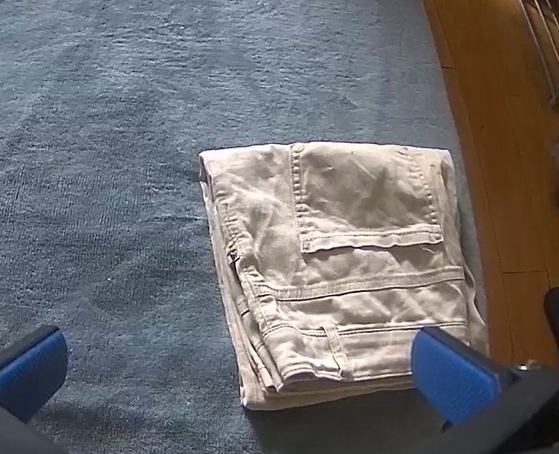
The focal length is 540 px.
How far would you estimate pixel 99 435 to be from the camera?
308 mm

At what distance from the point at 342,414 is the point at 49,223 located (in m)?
0.24

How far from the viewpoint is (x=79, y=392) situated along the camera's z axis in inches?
12.38

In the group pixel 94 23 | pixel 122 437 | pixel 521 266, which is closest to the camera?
pixel 122 437

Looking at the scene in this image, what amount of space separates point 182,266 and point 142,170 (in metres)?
0.08

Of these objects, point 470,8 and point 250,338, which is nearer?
point 250,338

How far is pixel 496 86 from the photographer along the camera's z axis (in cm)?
116.5

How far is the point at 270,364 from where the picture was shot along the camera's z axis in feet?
1.05

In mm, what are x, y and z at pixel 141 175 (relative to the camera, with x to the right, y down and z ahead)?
(-101, -37, 381)

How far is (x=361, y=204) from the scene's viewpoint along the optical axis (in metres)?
0.39

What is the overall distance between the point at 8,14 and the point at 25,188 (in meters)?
0.18

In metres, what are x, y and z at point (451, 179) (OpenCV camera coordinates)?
(0.146, -0.039, 0.433)

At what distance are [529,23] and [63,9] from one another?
4.089 feet

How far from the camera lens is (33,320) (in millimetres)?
323

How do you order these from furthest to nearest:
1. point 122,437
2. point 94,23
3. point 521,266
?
point 521,266, point 94,23, point 122,437

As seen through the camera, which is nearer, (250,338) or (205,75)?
(250,338)

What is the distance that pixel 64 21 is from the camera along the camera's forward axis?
1.362 ft

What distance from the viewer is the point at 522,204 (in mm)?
1067

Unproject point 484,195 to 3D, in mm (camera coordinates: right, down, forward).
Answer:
(426, -63, 1052)

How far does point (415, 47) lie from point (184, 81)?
0.815ft

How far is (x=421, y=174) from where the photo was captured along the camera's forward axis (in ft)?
1.34

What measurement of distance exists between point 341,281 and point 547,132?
1017mm
